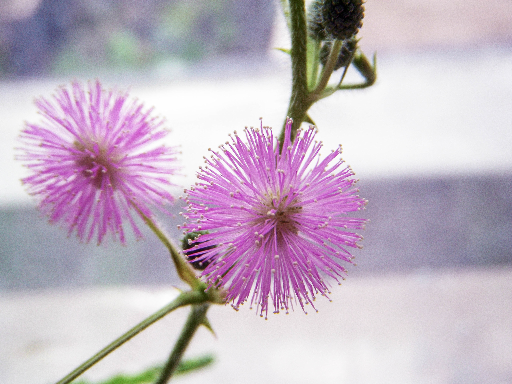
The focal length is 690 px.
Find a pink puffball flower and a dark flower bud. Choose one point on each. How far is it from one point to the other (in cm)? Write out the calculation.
Pink puffball flower: pixel (274, 219), depth ≈ 7.2 cm
Dark flower bud: pixel (194, 250), depth ≈ 7.2 cm
Gap across the image ≈ 0.9 cm
Depth gap = 7.2 - 7.2 = 0.0 cm
Straight-line distance = √(gap across the image² + depth gap²) = √(0.9² + 0.0²) = 0.9 cm
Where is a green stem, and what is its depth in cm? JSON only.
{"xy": [174, 253], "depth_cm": 7.8}
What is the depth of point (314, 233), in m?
0.069
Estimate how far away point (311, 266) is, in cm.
6.9
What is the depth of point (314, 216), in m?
0.070
